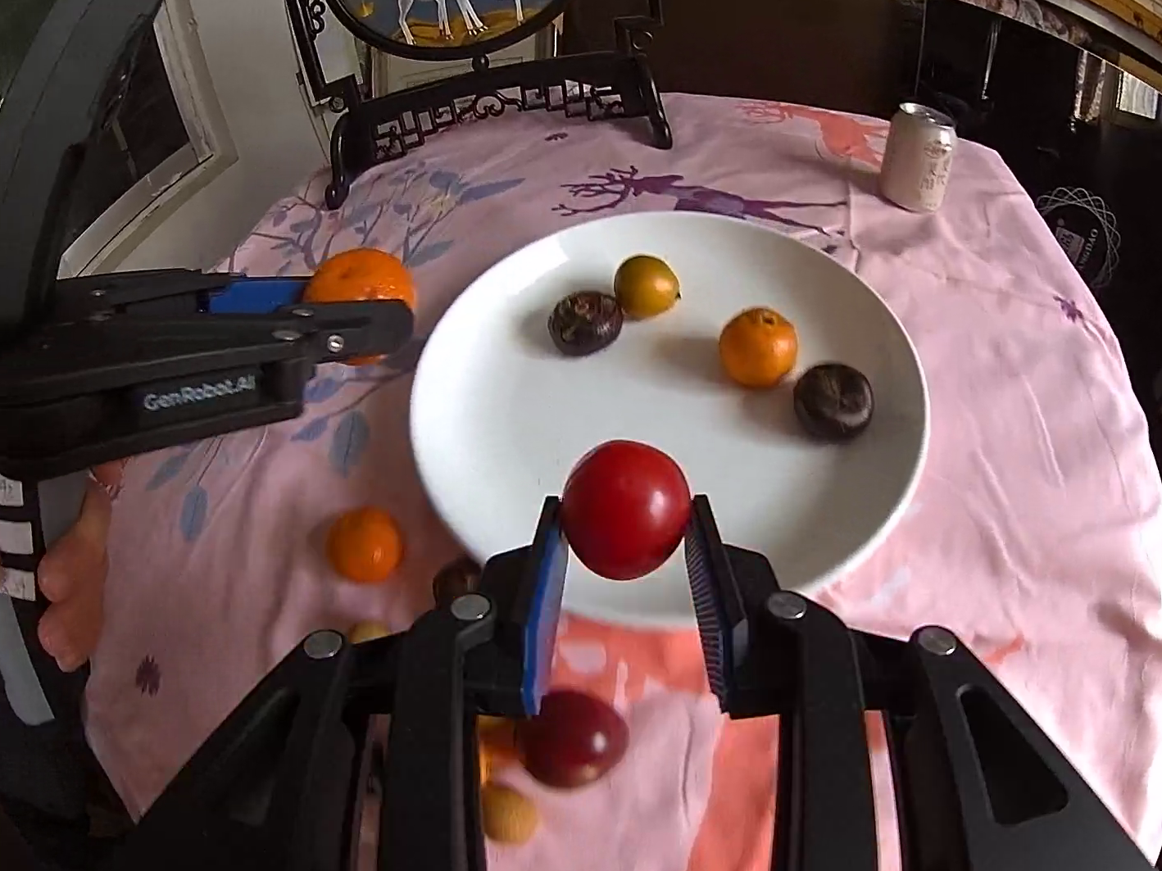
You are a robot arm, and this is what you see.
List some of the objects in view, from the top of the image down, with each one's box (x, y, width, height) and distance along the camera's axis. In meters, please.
silver beverage can: [879, 102, 78, 111], 0.337 m
white plate: [410, 211, 518, 415], 0.253 m
small tan fruit: [614, 255, 66, 65], 0.275 m
dark brown chestnut: [548, 291, 75, 65], 0.266 m
dark brown chestnut: [793, 362, 81, 79], 0.222 m
dark brown chestnut: [432, 556, 50, 51], 0.189 m

